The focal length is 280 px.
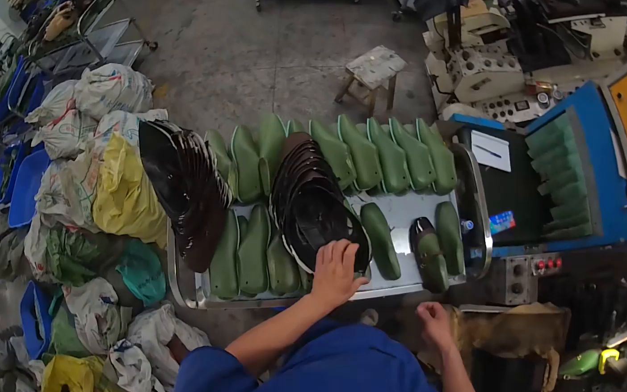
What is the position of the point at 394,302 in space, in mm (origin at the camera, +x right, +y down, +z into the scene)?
(506, 668, 1594)

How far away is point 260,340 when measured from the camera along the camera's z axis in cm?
49.9

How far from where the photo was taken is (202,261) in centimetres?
66.5

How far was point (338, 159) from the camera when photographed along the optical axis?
0.761 meters

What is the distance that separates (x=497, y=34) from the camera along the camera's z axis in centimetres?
109.2

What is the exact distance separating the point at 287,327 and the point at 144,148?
0.555m

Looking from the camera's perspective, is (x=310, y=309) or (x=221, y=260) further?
(x=221, y=260)

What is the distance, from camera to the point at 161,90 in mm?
1845

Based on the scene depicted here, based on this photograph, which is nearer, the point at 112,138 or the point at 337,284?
the point at 337,284

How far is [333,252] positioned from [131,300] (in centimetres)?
142.7

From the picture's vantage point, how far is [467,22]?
3.525 feet

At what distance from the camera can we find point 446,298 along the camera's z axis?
1.378 m

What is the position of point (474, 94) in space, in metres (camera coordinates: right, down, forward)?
(0.865, -0.580, 1.252)

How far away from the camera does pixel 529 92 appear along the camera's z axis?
106.5 centimetres

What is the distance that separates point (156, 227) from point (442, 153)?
1.435 meters

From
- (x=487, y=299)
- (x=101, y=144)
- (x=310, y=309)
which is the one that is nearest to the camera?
(x=310, y=309)

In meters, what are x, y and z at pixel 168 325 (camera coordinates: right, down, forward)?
(-0.770, 0.646, 1.168)

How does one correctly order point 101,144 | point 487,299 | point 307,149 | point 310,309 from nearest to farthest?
1. point 310,309
2. point 307,149
3. point 487,299
4. point 101,144

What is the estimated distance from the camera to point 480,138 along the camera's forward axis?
1028mm

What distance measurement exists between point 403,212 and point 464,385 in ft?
1.868

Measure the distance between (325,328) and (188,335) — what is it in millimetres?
1029

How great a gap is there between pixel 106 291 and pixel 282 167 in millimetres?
1542
